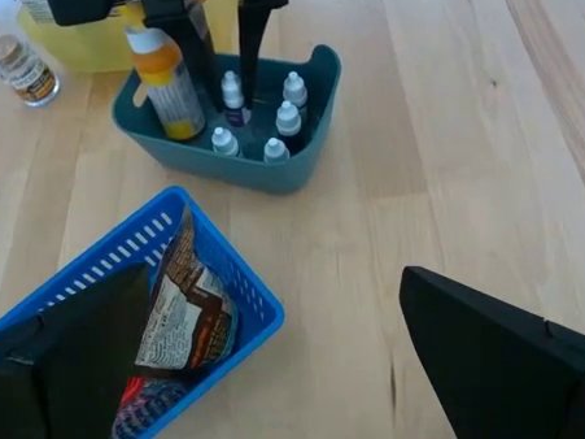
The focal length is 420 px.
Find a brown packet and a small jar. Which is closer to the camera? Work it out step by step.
Brown packet: pixel (188, 337), depth ≈ 23.4 cm
Small jar: pixel (21, 69), depth ≈ 38.3 cm
Comparison: 23.4 < 38.3
Closer: brown packet
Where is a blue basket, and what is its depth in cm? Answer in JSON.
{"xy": [134, 243], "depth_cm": 27.9}
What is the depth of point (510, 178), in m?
0.282
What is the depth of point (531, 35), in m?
0.327
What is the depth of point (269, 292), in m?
0.227
